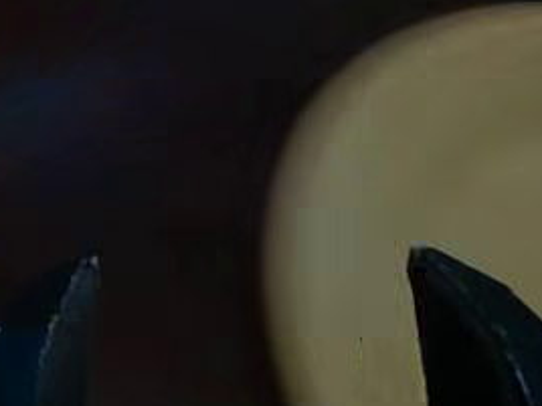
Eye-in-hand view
Estimate how far from the lens pixel (466, 320) is.
9.3cm
Could you tell me how far apart pixel (449, 176) and pixel (474, 225) really are?
1.4cm
Estimate the camera's range to pixel (239, 374).
16.9cm
How much more remote from the camera is pixel (474, 225) than pixel (504, 291)?
10.9cm
Which is closest to the camera between pixel (433, 370) and pixel (199, 336)?
pixel (433, 370)
Estimate the distance from the camera to pixel (449, 176).
21.2cm
